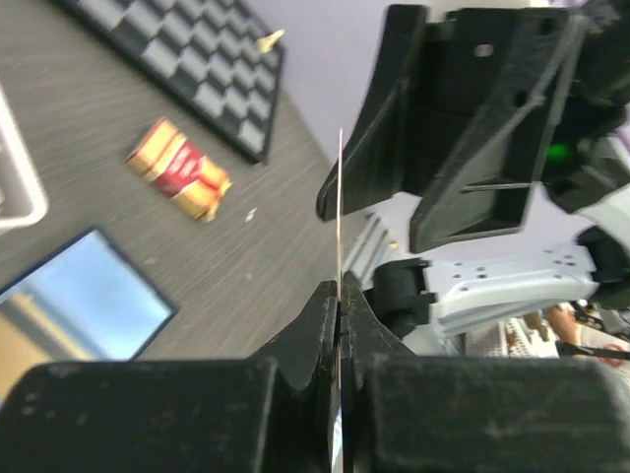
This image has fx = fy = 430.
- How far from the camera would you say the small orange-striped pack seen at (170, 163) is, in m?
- 0.439 m
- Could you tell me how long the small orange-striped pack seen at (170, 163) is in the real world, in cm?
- 9.9 cm
